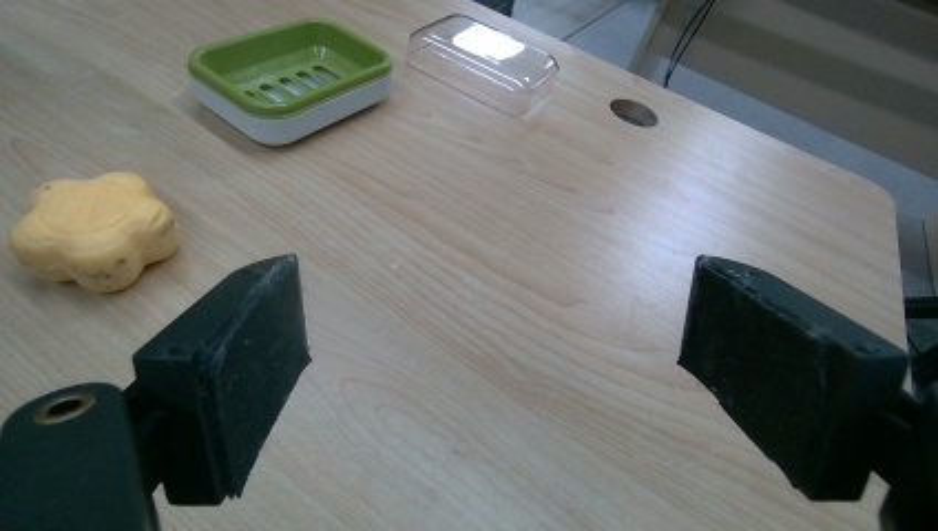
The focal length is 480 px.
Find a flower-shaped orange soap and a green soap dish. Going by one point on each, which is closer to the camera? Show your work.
Flower-shaped orange soap: at (96, 231), depth ≈ 21.7 cm
Green soap dish: at (290, 76), depth ≈ 37.4 cm
Comparison: 21.7 < 37.4
Closer: flower-shaped orange soap
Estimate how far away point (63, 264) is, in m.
0.22
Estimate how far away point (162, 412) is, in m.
0.06
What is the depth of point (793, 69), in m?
1.49
